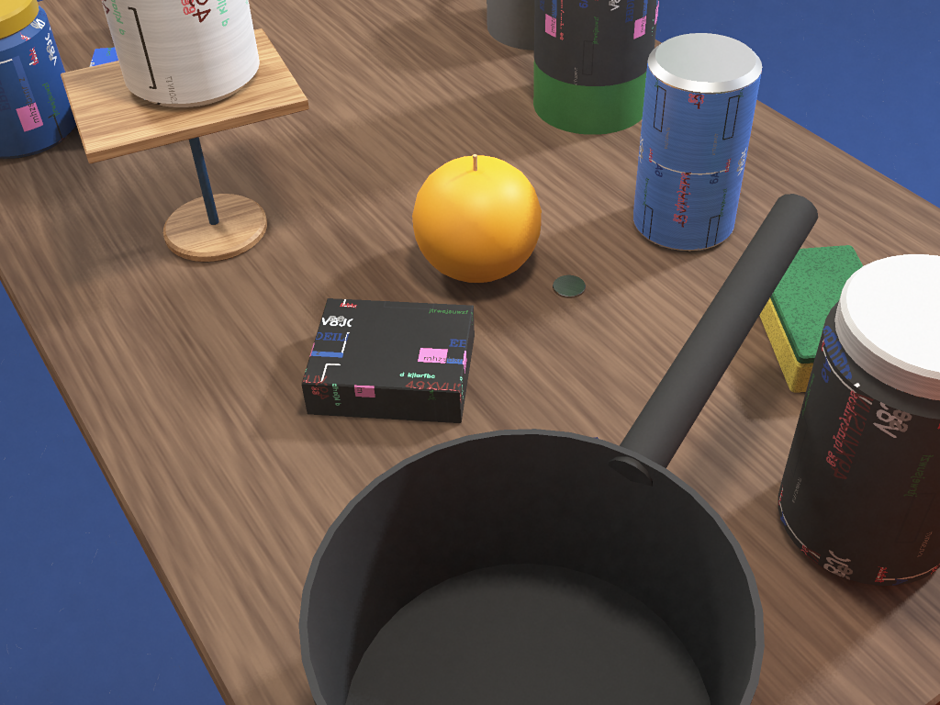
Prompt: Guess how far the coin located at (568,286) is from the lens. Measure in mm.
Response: Maybe 664 mm.

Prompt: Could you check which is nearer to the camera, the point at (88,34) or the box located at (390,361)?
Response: the box located at (390,361)

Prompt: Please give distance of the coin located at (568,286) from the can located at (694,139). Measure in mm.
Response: Around 116 mm, point to point.

